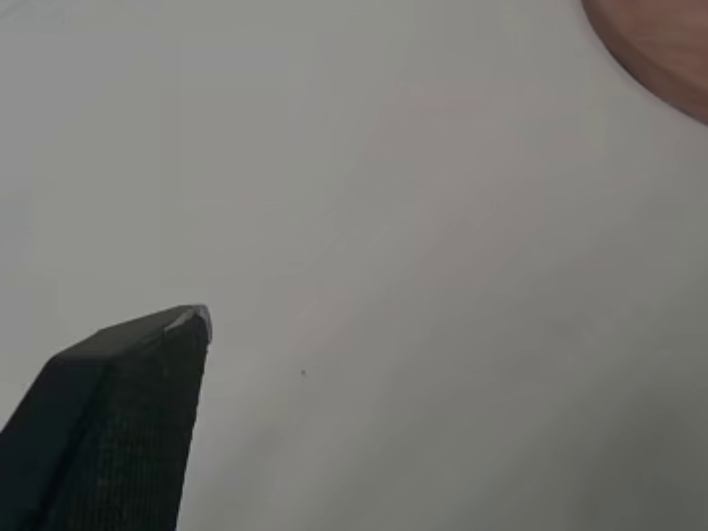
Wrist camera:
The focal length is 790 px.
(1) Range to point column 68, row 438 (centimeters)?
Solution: The depth is 6.7 centimeters.
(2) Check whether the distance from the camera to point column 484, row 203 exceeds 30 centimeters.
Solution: nope
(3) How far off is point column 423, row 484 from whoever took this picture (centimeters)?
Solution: Around 16.4 centimeters.
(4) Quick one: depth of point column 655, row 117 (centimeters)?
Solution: 19.8 centimeters, roughly.
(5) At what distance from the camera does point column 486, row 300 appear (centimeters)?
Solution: About 18.6 centimeters from the camera.
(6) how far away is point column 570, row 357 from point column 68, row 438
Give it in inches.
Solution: Looks like 5.0 inches.
